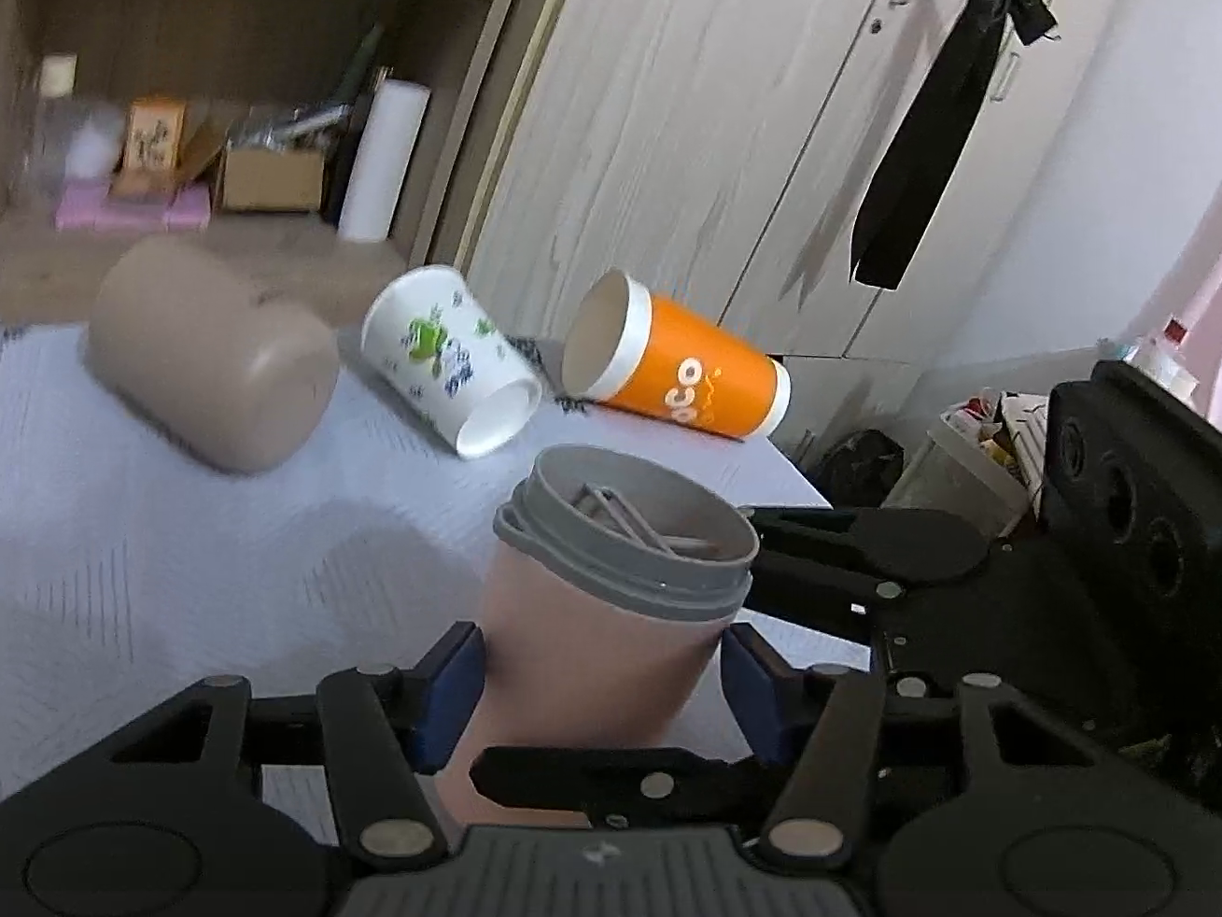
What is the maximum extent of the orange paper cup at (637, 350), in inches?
About 5.9 in

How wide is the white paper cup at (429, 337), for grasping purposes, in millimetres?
About 58 mm

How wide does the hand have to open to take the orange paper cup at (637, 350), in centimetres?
About 6.8 cm

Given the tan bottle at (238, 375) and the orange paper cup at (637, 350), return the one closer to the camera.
The tan bottle

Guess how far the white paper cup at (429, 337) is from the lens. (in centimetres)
About 32.4 cm

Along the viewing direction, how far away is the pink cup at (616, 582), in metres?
About 0.138 m

